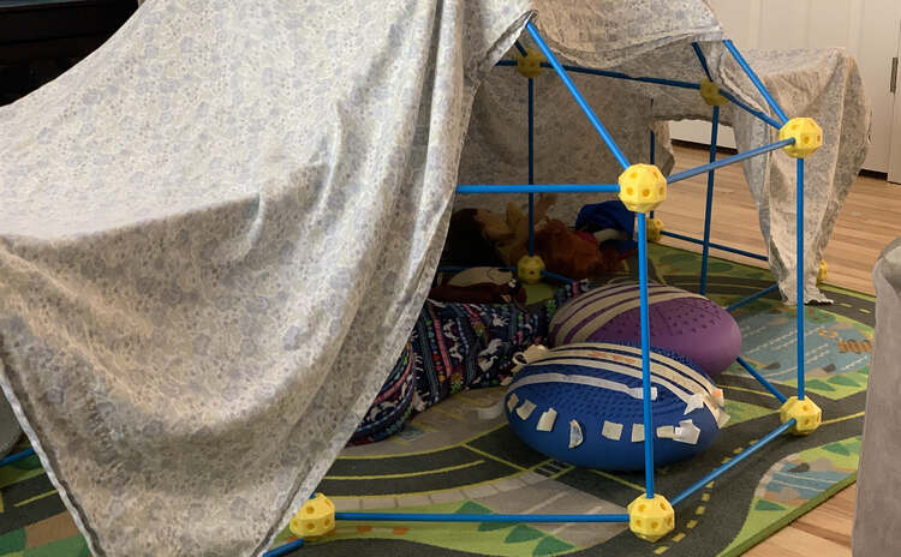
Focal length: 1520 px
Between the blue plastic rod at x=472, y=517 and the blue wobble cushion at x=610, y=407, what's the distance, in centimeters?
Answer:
25.1 centimeters
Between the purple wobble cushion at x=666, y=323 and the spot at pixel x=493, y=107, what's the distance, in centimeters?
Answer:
68.0 centimeters
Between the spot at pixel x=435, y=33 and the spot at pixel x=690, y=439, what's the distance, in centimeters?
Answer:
65.9 centimeters
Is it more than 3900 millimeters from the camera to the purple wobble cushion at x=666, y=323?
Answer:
nope
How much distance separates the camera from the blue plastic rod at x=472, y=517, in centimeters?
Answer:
203.9 centimeters
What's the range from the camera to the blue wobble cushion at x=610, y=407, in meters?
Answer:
2.110 meters
